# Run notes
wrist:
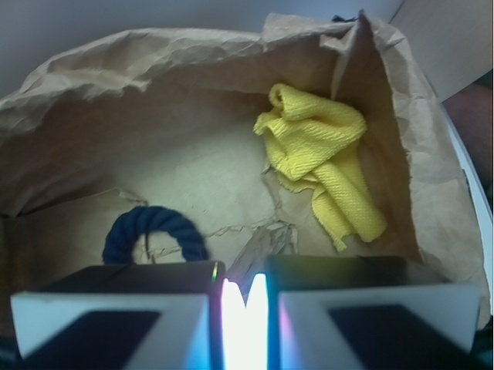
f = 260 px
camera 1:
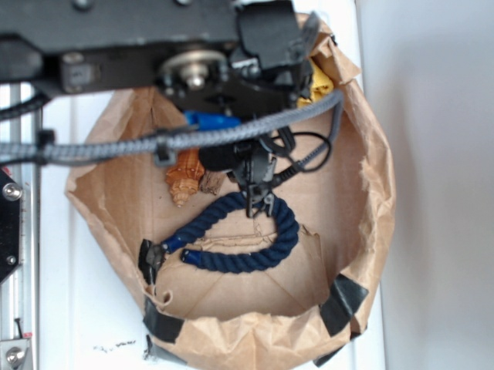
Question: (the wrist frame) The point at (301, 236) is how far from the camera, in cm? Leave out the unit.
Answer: 17.9

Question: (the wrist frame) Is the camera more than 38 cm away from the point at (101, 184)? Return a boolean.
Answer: false

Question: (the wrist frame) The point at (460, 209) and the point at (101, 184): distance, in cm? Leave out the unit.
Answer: 21.1

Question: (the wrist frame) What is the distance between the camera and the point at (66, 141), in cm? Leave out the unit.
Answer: 14.9

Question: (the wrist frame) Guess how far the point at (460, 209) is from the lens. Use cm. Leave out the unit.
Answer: 8.0

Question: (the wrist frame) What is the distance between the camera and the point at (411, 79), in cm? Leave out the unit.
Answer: 7.7

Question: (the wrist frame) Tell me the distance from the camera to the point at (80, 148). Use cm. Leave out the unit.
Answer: 16.6

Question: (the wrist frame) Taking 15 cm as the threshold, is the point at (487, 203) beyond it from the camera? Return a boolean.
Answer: true

